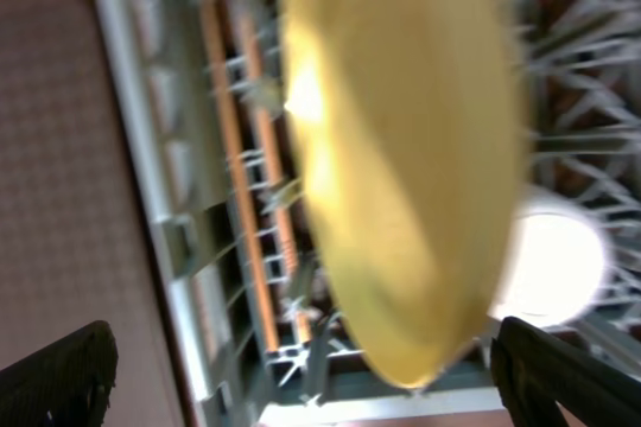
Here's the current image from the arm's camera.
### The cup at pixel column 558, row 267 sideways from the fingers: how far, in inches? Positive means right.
4.2

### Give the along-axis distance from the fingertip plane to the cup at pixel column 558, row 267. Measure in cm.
6.3

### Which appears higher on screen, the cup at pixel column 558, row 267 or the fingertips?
the cup at pixel column 558, row 267

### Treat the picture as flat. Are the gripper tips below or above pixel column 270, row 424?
above

